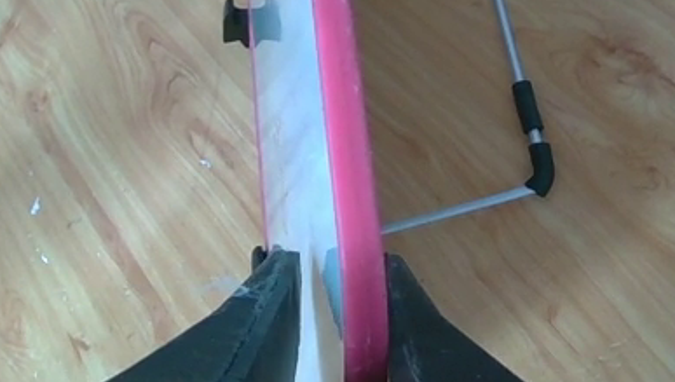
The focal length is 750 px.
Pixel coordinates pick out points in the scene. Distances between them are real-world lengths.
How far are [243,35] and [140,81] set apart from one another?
10.3 centimetres

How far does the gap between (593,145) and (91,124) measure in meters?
0.356

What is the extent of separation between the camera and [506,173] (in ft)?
1.217

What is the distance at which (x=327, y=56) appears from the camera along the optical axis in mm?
113

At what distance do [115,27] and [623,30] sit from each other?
363 mm

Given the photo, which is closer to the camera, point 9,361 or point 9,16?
point 9,361

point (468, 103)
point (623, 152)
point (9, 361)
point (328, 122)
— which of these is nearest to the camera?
point (328, 122)

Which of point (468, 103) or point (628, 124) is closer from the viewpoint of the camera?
point (628, 124)

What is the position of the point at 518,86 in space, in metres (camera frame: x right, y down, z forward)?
(0.091, -0.052, 0.371)

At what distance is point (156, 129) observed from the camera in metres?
0.508

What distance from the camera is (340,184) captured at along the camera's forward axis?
0.352 feet

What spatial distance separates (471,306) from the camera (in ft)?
1.204

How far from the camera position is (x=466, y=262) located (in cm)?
37.3

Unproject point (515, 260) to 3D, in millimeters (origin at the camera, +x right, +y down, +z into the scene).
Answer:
(86, 33, 360)

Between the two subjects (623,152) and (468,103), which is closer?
(623,152)

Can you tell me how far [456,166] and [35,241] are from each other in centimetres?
32.6

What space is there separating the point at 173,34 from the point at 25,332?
0.232 meters

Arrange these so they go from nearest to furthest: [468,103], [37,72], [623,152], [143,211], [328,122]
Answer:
1. [328,122]
2. [623,152]
3. [468,103]
4. [143,211]
5. [37,72]

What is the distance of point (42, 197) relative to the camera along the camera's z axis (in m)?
0.555

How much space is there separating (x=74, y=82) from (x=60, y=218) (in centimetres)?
10.3

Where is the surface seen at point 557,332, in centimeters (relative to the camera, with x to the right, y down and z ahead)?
(10.2, 6.5, 34.3)

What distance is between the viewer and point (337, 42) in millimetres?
114

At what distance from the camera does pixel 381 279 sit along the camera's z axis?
10.5 cm
